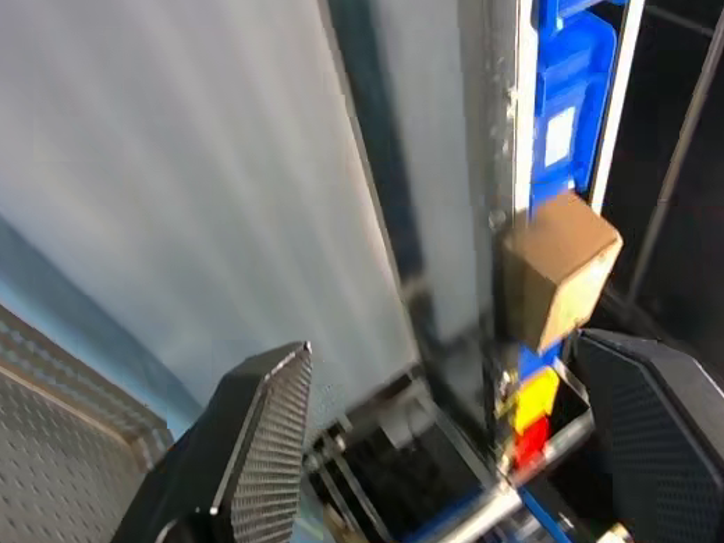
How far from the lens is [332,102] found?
0.710 metres

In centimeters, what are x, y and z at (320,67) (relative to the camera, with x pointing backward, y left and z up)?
(-66.6, 4.9, 24.6)

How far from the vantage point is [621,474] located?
0.087m

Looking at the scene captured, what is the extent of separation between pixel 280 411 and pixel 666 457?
5.6 cm

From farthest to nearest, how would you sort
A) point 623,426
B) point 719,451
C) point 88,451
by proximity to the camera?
1. point 88,451
2. point 623,426
3. point 719,451

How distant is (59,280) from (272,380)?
0.668m

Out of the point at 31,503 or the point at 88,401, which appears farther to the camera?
the point at 88,401

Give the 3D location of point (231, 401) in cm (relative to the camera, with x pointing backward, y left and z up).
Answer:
(-8.0, 1.9, -1.9)

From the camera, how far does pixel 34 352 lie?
45.6cm

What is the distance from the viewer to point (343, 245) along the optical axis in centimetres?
88.8

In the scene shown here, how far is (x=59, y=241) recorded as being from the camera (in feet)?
2.071

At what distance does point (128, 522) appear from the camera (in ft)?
0.213

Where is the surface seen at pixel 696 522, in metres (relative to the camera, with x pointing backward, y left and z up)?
(-0.066, -0.042, -0.032)

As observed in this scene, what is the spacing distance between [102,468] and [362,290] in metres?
0.568

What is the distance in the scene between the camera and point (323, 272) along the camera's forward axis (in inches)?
35.74

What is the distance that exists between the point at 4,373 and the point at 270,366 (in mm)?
444

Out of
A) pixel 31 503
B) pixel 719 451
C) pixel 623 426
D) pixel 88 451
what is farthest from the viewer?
pixel 88 451

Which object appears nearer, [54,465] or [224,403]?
[224,403]

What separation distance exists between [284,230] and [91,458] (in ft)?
1.366

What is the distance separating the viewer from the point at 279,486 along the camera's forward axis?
0.083 metres

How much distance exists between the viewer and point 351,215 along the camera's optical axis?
855 mm

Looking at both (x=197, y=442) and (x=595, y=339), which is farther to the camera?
(x=595, y=339)
